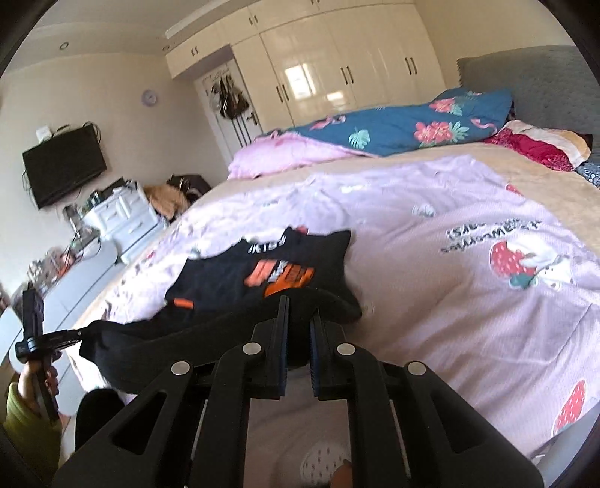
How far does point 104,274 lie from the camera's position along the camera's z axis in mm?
1126

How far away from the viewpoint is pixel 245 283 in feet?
1.343

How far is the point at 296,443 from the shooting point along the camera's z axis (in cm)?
15.5

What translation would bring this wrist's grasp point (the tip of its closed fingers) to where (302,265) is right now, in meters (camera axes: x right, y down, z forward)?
(0.005, -0.005, 0.272)

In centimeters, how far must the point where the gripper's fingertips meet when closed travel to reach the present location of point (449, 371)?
16.9

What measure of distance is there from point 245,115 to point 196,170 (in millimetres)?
1063

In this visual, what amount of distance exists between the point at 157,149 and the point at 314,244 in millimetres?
2676

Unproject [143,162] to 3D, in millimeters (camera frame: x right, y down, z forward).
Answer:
(-1694, -919, 1976)

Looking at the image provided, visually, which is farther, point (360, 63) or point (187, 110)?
point (187, 110)

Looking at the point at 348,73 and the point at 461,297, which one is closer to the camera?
the point at 461,297

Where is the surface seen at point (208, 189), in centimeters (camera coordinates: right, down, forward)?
(-102.9, -65.6, 243.2)

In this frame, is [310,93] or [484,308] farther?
[310,93]

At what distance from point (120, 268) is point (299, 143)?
1473 mm

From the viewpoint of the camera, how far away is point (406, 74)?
74.46 inches

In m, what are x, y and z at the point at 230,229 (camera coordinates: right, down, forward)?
(-0.211, -0.053, 0.697)

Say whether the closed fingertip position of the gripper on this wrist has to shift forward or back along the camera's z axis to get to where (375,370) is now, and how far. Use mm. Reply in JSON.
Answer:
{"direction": "back", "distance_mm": 65}

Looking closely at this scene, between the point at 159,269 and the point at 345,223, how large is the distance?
0.543 metres

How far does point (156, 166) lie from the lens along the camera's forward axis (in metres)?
2.156

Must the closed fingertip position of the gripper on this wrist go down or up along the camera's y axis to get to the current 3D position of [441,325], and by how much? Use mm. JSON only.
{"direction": "down", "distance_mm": 49}

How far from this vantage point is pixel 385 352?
0.684ft

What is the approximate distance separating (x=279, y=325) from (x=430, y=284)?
0.871 ft

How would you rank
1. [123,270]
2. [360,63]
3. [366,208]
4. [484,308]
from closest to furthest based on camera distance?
1. [484,308]
2. [366,208]
3. [123,270]
4. [360,63]

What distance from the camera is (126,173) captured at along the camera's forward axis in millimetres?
1764

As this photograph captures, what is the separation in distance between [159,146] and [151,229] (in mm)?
1259

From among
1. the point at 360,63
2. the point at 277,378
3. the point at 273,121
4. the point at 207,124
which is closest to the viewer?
the point at 277,378

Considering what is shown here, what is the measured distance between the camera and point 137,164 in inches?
74.61

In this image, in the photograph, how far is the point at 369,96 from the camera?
217.5 centimetres
